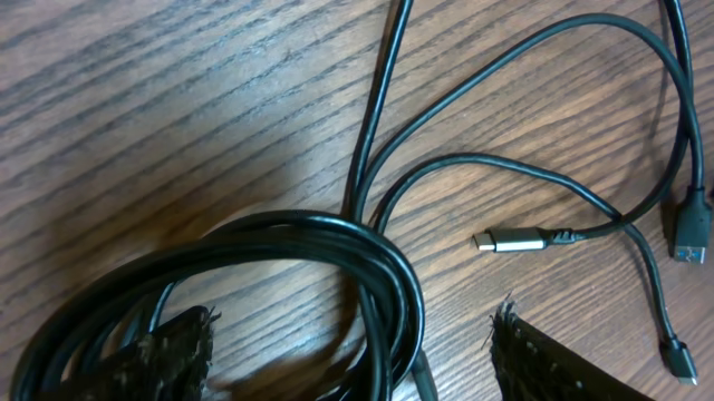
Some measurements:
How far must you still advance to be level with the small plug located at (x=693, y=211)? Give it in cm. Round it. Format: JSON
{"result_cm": 10}
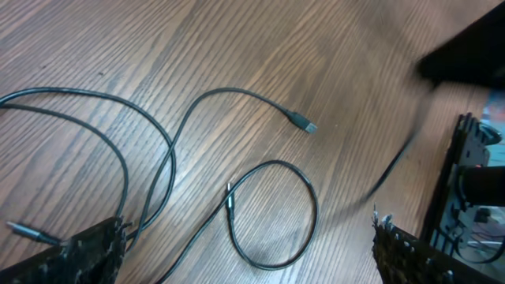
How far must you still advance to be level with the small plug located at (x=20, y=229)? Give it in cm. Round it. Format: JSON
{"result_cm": 10}
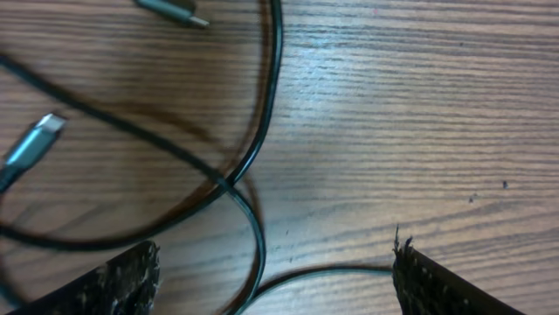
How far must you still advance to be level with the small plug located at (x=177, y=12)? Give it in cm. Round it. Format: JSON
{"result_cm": 7}
